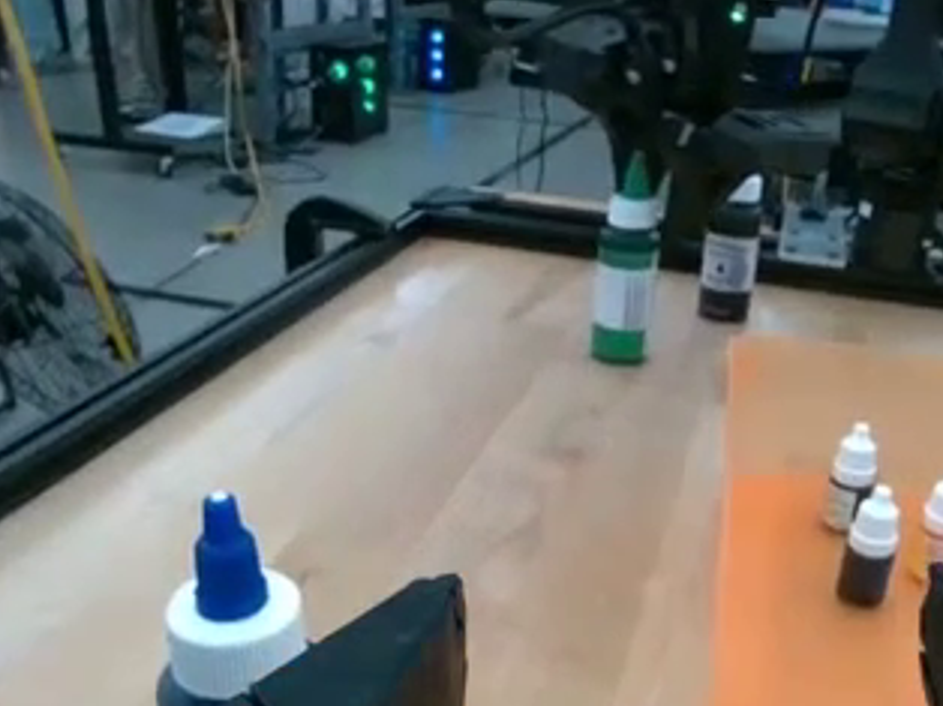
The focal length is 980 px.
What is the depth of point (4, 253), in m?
1.874
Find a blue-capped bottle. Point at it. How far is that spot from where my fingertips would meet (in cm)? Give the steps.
Where the fingertips would meet: at (687, 594), depth ≈ 11.0 cm
Blue-capped bottle: at (238, 638), depth ≈ 19.1 cm
Ahead = object depth - fingertip depth = 19.1 - 11.0 = 8.1 cm
Right of the fingertips ≈ -8.1 cm
Down from the fingertips ≈ 2.3 cm
Distance = sqrt(ahead^2 + right^2 + down^2) = sqrt(8.1^2 + (-8.1)^2 + 2.3^2) = 11.7 cm
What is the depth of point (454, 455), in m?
0.465
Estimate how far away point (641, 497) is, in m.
0.443
